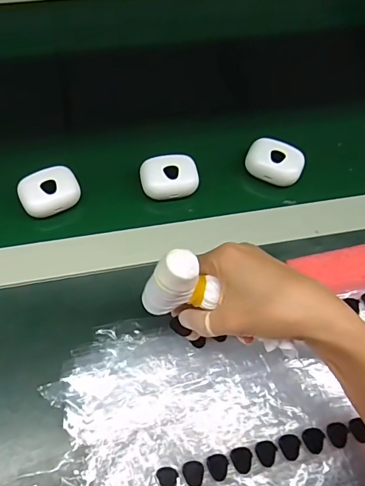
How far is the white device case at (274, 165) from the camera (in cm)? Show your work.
Edge pixels: (247, 150), (301, 173)
Real size ~ 6.4 cm
Apparent size = sqrt((301 - 247)**2 + (173 - 150)**2) = 59 px
Focal length ~ 400 px
Distance = focal length * real size / apparent size = 400 * 6.4 / 59 = 43.4 cm
